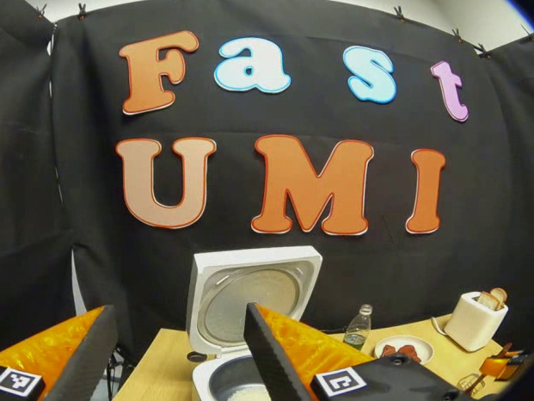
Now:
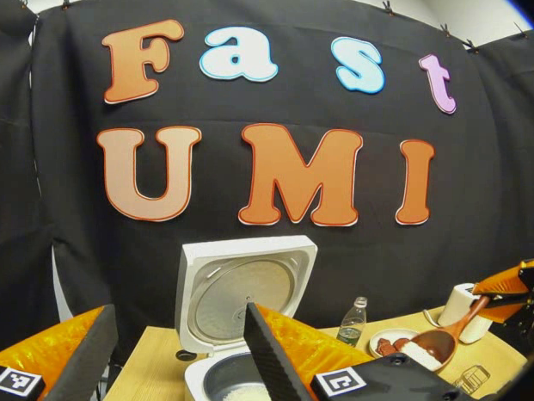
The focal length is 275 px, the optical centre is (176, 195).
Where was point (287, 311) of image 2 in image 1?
[293, 316]
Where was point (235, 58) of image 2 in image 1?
[248, 70]
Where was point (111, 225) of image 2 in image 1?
[129, 231]
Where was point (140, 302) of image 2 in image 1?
[155, 305]
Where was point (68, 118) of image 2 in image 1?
[88, 128]
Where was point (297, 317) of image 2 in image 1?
[302, 321]
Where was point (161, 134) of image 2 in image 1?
[177, 145]
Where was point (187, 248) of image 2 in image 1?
[197, 257]
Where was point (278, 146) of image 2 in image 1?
[290, 157]
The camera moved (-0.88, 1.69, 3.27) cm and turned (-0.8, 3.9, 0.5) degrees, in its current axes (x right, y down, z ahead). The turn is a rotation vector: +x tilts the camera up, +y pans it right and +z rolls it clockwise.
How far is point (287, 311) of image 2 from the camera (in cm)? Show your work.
In image 1: (293, 316)
Lens distortion: too large to triangulate
Depth by eye ≈ 43.2 cm
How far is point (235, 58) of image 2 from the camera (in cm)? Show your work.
In image 1: (248, 70)
Lens distortion: too large to triangulate
Depth by eye ≈ 73.0 cm
